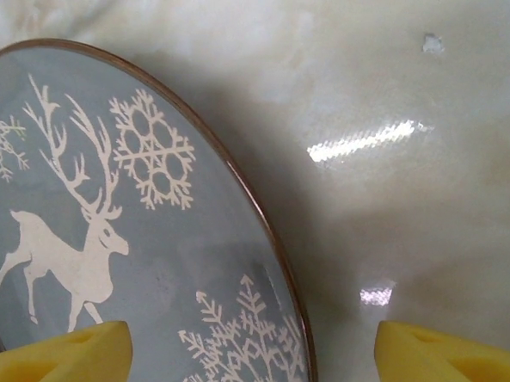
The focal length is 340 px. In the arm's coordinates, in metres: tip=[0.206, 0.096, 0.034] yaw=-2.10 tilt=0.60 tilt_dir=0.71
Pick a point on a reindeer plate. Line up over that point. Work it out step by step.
Reindeer plate: pixel (148, 242)
Where the gripper would land: (270, 320)
Offset right in the image ≈ -0.057 m
Offset up in the image ≈ 0.012 m
Image right, in the arm's axes = (cos(yaw), sin(yaw)) = (cos(-2.10), sin(-2.10)) = (-0.505, -0.863)
Image up, in the arm's axes = (-sin(yaw), cos(yaw)) = (0.863, -0.505)
Move = offset right × image right + offset up × image up = -0.057 × (-0.505, -0.863) + 0.012 × (0.863, -0.505) = (0.039, 0.043) m
Goal = tip + move = (0.206, 0.096) + (0.039, 0.043) = (0.245, 0.139) m
Distance to move = √(0.039² + 0.043²) = 0.058 m
Already lined up (within 0.02 m)? 0.058 ≥ 0.02, so no
